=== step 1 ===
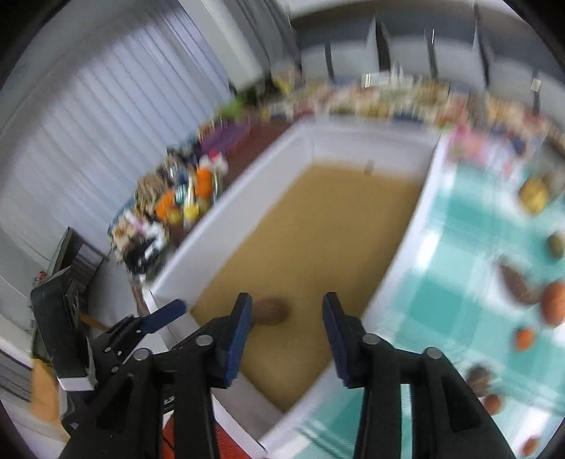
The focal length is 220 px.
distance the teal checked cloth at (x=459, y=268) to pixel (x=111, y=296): 299.0cm
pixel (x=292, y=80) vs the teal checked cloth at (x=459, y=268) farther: pixel (x=292, y=80)
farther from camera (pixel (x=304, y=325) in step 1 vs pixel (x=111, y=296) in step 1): pixel (x=111, y=296) in step 1
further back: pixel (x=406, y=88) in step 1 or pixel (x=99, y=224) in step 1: pixel (x=99, y=224) in step 1
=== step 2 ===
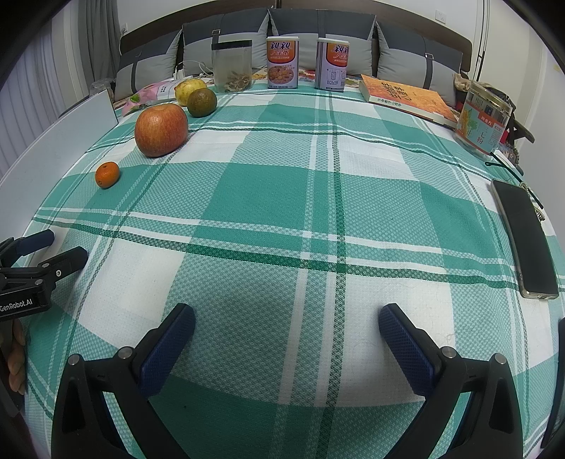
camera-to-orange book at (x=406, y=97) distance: 32.1cm
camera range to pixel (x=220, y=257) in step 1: 40.9cm
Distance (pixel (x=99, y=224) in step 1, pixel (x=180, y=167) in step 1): 222.7cm
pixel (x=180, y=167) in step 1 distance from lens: 80.9cm
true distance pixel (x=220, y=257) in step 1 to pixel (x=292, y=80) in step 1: 128.9cm
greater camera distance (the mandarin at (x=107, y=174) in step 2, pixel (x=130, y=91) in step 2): pixel (x=130, y=91) in step 2
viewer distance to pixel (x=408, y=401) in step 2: 7.8cm
